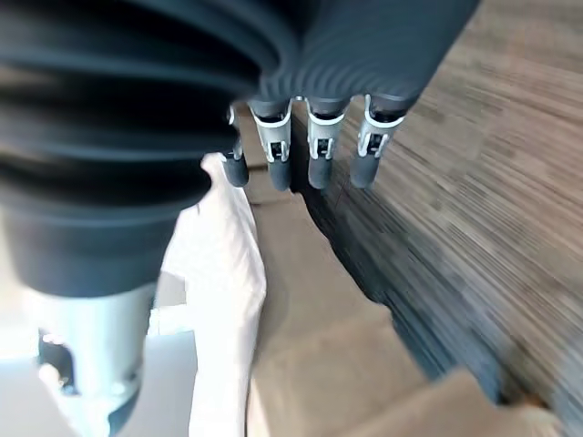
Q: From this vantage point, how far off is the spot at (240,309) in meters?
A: 0.644 meters
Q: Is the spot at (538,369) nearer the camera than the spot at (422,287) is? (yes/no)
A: Yes
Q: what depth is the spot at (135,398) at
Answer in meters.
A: 0.127 meters
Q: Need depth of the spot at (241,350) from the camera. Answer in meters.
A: 0.611 meters
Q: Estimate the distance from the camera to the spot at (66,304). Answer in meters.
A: 0.081 meters
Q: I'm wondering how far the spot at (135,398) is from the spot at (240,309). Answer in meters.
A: 0.527 meters
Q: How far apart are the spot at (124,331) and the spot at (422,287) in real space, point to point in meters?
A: 0.942 meters
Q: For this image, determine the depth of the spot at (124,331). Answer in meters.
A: 0.095 meters
